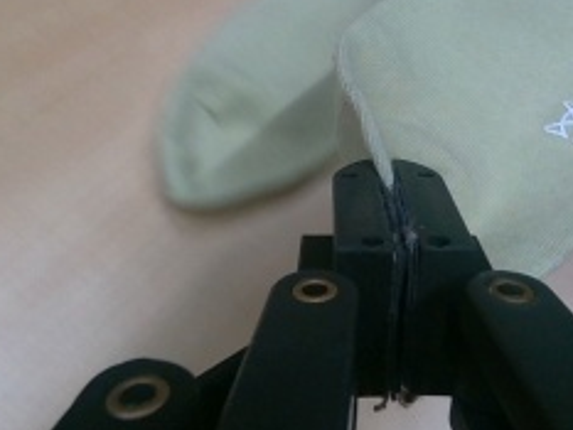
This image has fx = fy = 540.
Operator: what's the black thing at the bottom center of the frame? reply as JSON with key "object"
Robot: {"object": "robot gripper"}
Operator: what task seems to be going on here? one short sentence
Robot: A gripper is pinching the edge of a pale green cloth item, apparently to handle or move it.
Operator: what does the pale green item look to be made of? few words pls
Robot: soft woven or knit fabric
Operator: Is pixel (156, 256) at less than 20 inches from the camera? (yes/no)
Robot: yes
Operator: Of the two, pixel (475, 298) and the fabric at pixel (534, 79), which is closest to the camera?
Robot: pixel (475, 298)
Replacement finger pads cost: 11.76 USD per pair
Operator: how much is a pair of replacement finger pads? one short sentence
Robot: A pair of replacement finger pads costs 11.76 USD.
